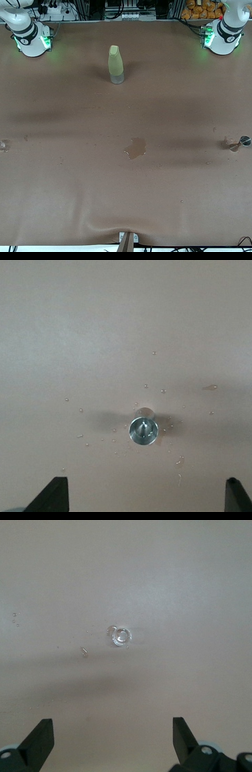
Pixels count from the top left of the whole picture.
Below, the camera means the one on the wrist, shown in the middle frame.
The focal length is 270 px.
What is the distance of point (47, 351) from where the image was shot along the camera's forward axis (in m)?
0.558

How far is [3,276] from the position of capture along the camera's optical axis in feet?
1.817

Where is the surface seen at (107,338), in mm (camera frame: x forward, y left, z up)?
(547, 35, 94)

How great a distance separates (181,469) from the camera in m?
0.557

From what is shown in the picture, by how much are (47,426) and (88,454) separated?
3.94 inches

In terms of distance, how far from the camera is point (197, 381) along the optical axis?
1.773 feet

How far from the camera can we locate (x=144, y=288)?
1.754ft

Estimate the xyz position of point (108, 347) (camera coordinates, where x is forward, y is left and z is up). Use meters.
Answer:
(0.549, 0.033, 0.077)

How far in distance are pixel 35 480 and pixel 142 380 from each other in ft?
1.010

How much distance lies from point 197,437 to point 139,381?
17.1cm

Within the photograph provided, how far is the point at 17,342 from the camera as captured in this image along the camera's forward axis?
561mm

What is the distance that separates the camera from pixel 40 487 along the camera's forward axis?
584mm

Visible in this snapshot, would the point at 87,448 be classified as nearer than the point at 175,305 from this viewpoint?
No

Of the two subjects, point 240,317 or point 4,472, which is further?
point 4,472

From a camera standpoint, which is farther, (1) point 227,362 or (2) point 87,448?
(2) point 87,448

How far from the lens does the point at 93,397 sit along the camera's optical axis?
559 millimetres

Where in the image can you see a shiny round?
(143, 430)

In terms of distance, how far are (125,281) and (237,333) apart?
0.248m
